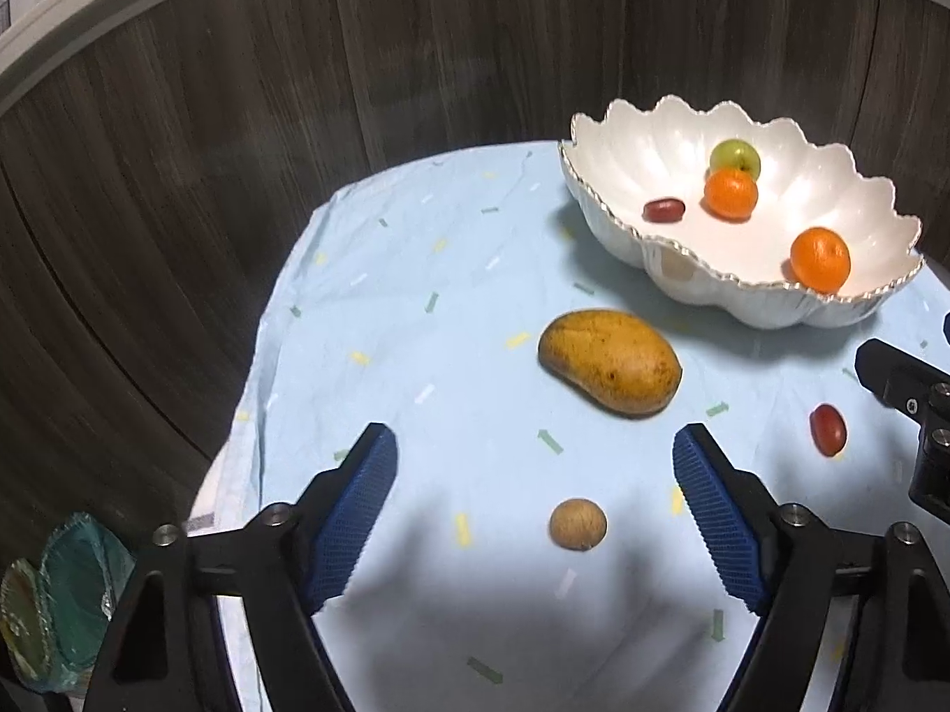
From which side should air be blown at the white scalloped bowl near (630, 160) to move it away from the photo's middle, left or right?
left
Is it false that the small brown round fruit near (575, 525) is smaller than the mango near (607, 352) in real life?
no
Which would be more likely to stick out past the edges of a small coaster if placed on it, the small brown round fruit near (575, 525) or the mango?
the mango
